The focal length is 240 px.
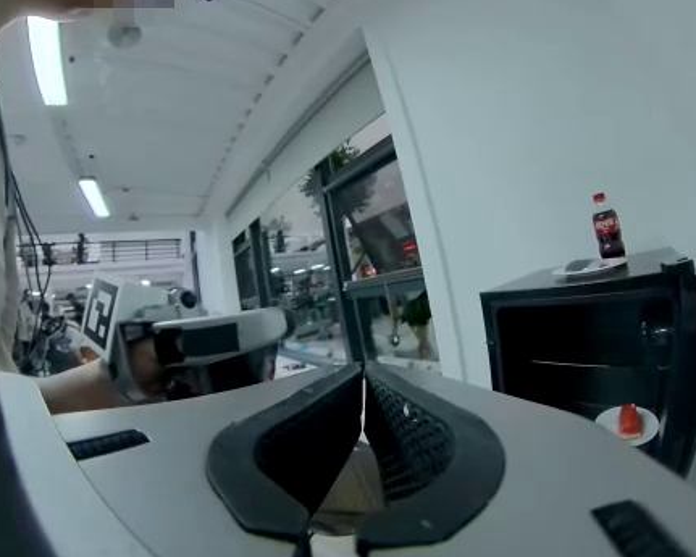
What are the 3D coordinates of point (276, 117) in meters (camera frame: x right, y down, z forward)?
(-0.618, -1.338, 1.751)

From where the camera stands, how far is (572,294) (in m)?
0.300

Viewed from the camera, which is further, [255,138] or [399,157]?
[255,138]

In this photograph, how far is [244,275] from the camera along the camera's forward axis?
11.221 ft

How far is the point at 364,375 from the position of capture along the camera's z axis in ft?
0.352

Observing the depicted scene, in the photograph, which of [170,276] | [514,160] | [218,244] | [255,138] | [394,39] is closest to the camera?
[514,160]

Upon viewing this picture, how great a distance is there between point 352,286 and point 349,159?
0.889 metres

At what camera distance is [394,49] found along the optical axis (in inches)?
34.14

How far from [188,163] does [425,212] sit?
303.2 cm

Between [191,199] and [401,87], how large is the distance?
3.728 metres

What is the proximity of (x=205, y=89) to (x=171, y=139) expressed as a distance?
2.667ft

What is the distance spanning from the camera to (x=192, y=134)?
2.064 meters

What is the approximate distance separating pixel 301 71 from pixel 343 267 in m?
1.488

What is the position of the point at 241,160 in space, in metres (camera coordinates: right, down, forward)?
(-1.229, -1.308, 2.459)

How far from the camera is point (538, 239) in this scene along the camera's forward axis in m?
0.628

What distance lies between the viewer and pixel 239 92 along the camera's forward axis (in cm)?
170.1

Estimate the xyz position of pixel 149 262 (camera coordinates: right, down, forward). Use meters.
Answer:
(-3.834, -0.219, 4.027)

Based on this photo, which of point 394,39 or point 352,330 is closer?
point 394,39

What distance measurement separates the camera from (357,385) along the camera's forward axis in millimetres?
106

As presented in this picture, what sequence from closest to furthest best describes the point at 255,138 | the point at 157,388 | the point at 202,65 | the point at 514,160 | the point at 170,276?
the point at 157,388
the point at 514,160
the point at 202,65
the point at 255,138
the point at 170,276

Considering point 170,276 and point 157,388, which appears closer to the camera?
point 157,388

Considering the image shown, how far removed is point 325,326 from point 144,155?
8.898 ft

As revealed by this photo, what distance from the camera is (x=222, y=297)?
3628 millimetres
